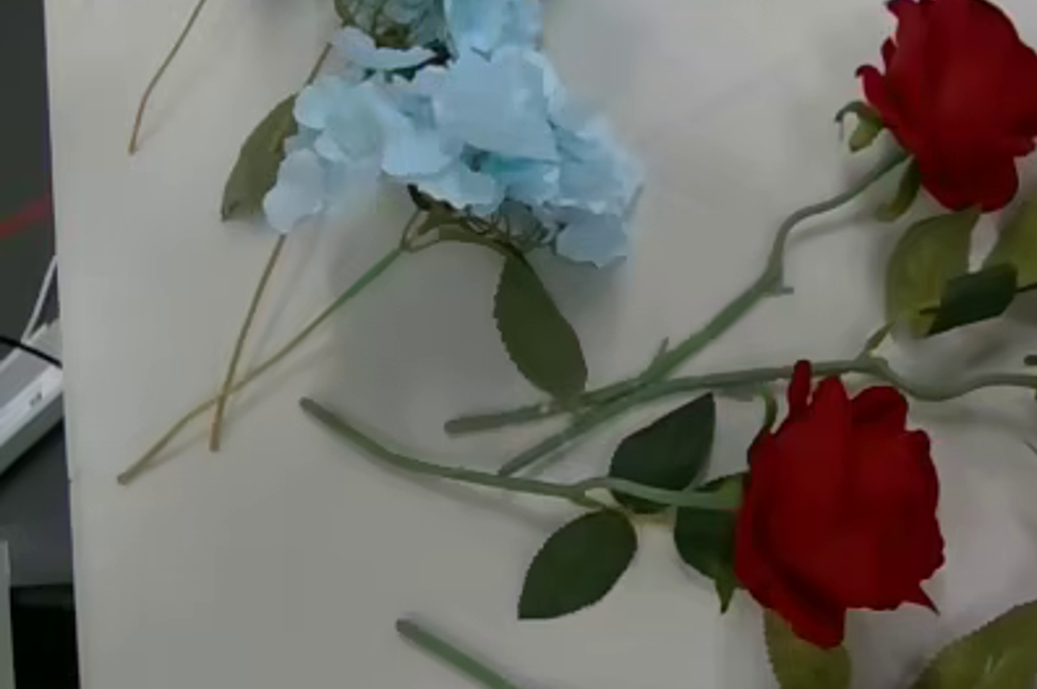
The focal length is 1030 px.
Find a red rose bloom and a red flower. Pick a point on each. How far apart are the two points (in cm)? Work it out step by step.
Red rose bloom: at (954, 84), depth: about 39.0 cm
Red flower: at (834, 507), depth: about 32.3 cm
Gap across the image: about 15.4 cm
Depth gap = 39.0 - 32.3 = 6.7 cm
Total distance = sqrt(gap across the image^2 + depth gap^2) = sqrt(15.4^2 + 6.7^2) = 16.8 cm
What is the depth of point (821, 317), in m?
0.429
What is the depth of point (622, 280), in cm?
47.3
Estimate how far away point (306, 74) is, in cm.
61.9
